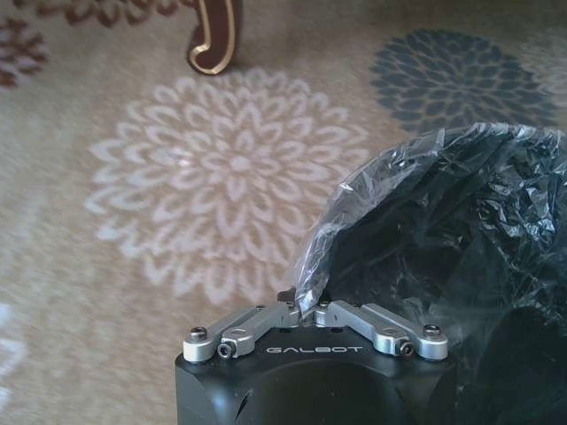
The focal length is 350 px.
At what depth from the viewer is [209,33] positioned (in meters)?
0.563

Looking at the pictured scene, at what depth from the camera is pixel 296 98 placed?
24.85 inches

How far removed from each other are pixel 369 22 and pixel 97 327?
774 millimetres

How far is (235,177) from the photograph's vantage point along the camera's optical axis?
54.0 cm

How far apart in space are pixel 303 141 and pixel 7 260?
1.486 ft

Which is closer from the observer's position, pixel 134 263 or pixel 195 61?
pixel 134 263

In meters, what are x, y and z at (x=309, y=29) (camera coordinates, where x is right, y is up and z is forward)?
(0.052, 0.393, 0.726)

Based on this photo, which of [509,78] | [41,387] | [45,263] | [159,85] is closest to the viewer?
[41,387]

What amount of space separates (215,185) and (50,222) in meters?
0.230

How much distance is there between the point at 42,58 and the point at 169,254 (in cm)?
45.1

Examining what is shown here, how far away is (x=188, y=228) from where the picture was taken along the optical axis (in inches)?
19.41

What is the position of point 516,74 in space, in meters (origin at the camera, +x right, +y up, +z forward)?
(0.488, 0.301, 0.728)

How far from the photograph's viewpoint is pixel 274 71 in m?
0.658

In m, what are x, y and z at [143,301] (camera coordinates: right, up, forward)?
(-0.180, -0.107, 0.441)

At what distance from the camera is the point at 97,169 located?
1.713ft

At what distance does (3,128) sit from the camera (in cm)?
53.7

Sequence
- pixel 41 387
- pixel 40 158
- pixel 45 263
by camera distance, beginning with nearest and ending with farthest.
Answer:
pixel 41 387 → pixel 45 263 → pixel 40 158

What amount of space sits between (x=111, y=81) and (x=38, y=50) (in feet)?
0.501

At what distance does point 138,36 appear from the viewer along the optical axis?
66.4 centimetres

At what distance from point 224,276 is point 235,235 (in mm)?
61

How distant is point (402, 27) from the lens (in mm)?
764

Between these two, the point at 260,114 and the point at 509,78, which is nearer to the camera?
the point at 260,114

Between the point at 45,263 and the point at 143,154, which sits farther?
the point at 143,154
